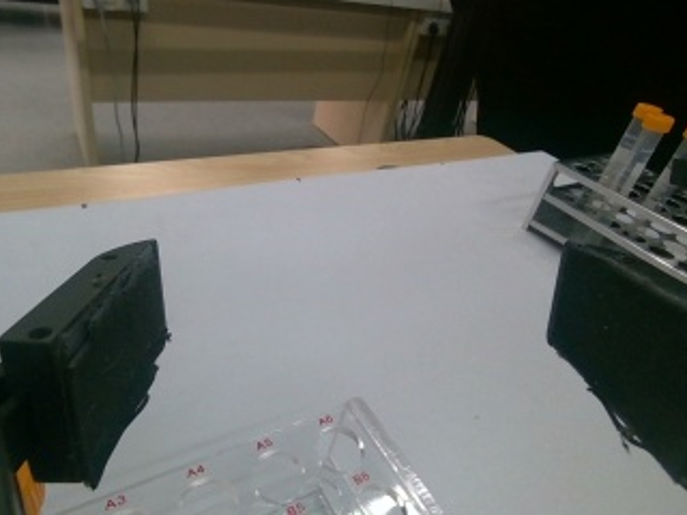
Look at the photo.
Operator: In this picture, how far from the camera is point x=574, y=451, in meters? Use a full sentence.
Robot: Point x=574, y=451 lies at roughly 0.272 m from the camera.
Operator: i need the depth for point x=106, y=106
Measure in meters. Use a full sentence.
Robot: The distance between the lens and point x=106, y=106 is 1.464 m.
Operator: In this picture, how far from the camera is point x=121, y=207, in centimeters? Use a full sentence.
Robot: The estimated depth of point x=121, y=207 from the camera is 37.0 cm.
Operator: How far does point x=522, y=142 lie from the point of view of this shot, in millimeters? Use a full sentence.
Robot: The z-distance from the camera to point x=522, y=142 is 1431 mm.
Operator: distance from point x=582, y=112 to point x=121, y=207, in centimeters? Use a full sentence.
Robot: The vector from point x=582, y=112 to point x=121, y=207 has a length of 120.6 cm.
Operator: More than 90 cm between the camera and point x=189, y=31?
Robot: yes
